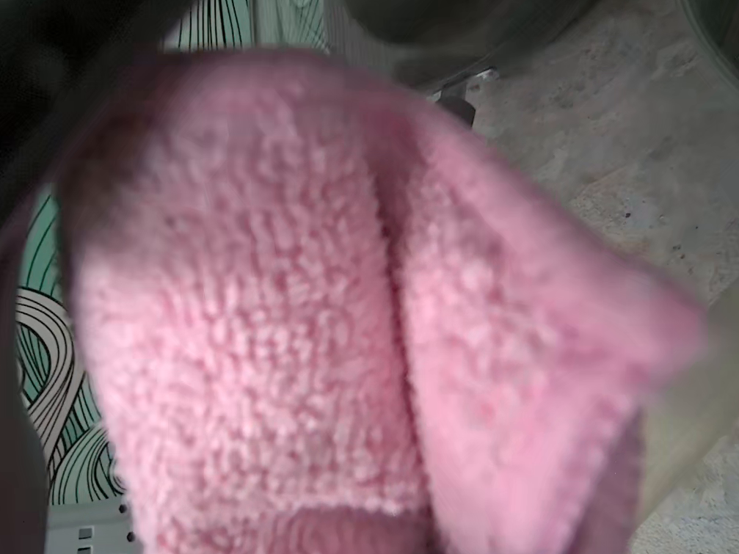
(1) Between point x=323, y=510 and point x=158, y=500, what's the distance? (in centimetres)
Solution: around 2.1 cm
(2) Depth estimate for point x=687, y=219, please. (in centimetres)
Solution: around 32.2 cm
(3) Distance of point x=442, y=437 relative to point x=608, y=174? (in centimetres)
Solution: around 34.4 cm
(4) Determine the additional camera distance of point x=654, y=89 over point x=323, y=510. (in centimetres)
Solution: around 28.4 cm
